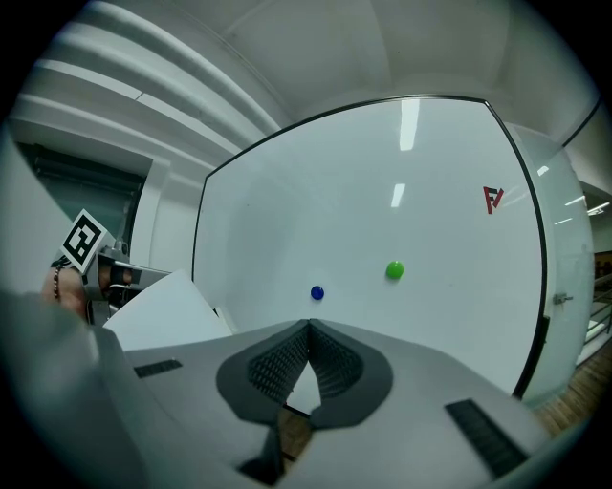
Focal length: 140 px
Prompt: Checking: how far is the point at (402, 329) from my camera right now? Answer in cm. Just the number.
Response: 21.5

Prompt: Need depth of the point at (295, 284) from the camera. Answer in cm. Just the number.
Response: 32.6

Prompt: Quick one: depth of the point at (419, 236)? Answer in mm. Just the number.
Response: 223

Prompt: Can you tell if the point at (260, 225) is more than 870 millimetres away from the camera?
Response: No.

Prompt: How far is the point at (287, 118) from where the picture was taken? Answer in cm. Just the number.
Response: 148.6

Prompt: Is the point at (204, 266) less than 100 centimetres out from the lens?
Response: Yes.

